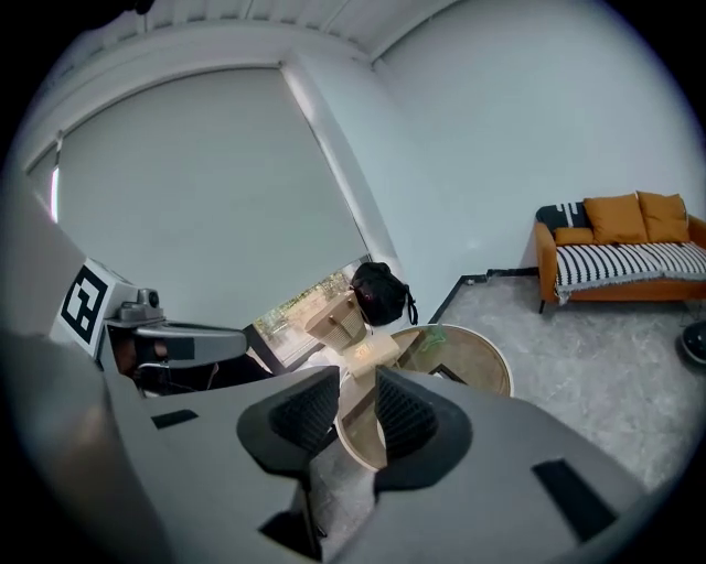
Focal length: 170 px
1. Work out whether the table at (487, 369) or the spot at (408, 350) is the more distant one.
The spot at (408, 350)
2. Say the depth of the spot at (348, 270). Measure in cm.
143.4 cm
3. How much further away from here is the spot at (313, 216) than the spot at (234, 219), in cm?
25.5 cm
4. Estimate how far the spot at (313, 216) lies from the table at (487, 369) in the physical scene. Measure in cm.
114.7 cm
5. Distance of the spot at (415, 139) from camera < 99 cm? (yes/no)
No
6. how far away is the spot at (344, 308) from the camera in this shot
Measure in cm.
92.7 cm
7. How far away does the spot at (284, 348) sit from the point where this was shot, in cm?
105.6 cm
